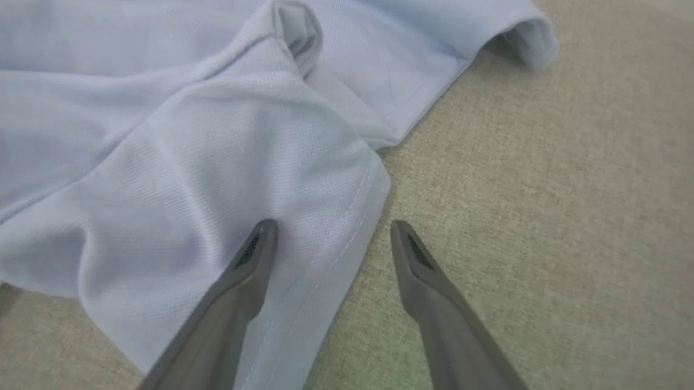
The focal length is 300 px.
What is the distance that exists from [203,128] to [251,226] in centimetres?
3.4

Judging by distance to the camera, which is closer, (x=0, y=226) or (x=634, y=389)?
(x=0, y=226)

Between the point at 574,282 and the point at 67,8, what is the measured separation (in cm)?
23.1

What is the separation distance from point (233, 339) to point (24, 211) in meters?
0.080

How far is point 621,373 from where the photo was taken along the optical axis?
0.115 metres

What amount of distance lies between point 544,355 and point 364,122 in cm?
11.1

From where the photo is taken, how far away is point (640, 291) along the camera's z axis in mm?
125

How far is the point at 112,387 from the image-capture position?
100 millimetres

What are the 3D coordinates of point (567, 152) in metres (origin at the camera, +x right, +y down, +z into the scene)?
(0.102, -0.020, 0.140)

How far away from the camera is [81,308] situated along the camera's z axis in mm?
104

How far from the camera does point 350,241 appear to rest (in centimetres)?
10.6

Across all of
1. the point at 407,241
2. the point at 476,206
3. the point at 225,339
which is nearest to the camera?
the point at 225,339

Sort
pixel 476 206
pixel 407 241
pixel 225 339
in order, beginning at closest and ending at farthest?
pixel 225 339
pixel 407 241
pixel 476 206

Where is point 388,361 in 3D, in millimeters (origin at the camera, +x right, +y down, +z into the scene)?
(15, 60, 109)

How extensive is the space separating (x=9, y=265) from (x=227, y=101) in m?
0.084

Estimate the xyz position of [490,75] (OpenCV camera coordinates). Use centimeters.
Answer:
(7.0, -5.9, 14.8)

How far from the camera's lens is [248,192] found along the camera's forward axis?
0.094 meters

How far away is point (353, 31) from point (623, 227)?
0.150 metres

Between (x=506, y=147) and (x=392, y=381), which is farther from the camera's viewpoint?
(x=506, y=147)

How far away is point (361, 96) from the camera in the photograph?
0.427 ft

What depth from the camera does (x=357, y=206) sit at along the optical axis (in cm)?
10.4

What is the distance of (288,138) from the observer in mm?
91

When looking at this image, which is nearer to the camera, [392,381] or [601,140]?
[392,381]
